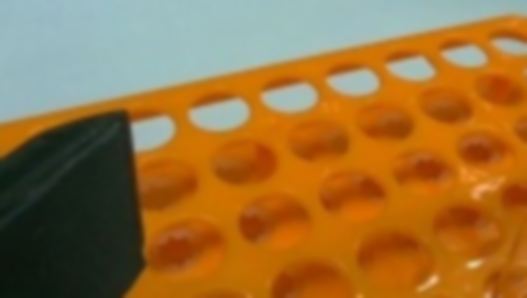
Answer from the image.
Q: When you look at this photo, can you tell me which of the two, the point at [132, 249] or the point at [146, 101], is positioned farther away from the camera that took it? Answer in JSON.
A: {"result": "point at [146, 101]"}
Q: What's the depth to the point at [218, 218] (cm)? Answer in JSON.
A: {"result_cm": 15.9}
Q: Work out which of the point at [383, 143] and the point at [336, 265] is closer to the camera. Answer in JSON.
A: {"result": "point at [336, 265]"}
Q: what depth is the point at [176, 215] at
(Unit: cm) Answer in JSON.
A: {"result_cm": 16.0}
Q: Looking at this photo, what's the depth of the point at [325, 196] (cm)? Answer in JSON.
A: {"result_cm": 16.6}
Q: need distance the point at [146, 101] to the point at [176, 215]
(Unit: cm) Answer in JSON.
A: {"result_cm": 4.5}
